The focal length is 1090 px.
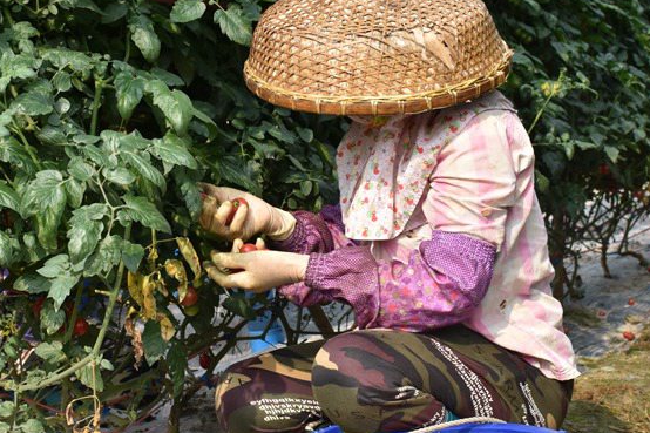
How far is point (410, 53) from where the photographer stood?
7.35 feet

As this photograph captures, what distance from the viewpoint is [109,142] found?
2100 millimetres

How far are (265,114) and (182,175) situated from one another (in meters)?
0.50

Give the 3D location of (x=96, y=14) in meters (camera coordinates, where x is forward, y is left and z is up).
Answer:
(2.33, 0.49, 0.43)

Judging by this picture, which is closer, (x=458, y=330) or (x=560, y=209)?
(x=458, y=330)

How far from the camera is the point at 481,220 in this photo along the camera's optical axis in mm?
2345

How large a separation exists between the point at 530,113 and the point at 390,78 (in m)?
1.38

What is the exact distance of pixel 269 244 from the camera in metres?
2.60

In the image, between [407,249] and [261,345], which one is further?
[261,345]

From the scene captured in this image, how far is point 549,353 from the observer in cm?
257

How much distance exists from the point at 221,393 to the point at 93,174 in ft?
2.72

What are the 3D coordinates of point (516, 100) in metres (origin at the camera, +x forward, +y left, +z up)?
(3.54, -0.63, 0.38)

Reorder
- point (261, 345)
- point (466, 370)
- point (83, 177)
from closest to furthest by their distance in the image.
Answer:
1. point (83, 177)
2. point (466, 370)
3. point (261, 345)

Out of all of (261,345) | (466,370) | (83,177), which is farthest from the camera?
(261,345)

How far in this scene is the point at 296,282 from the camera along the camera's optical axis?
7.92ft

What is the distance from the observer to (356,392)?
7.63 feet

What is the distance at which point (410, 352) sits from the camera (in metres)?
2.39

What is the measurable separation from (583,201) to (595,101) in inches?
14.9

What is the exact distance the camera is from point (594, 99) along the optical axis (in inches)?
162

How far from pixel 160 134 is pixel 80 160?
0.39 meters

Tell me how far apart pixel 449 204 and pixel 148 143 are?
672 millimetres

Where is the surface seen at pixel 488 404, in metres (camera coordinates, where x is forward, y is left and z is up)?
(2.42, -0.37, -0.42)

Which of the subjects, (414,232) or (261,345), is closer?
(414,232)
